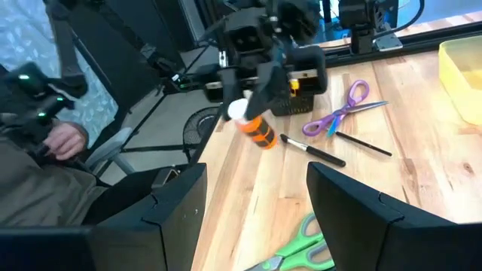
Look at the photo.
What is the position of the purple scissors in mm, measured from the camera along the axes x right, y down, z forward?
[147, -12, 491]

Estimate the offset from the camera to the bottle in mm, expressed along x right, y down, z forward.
[21, -7, 312]

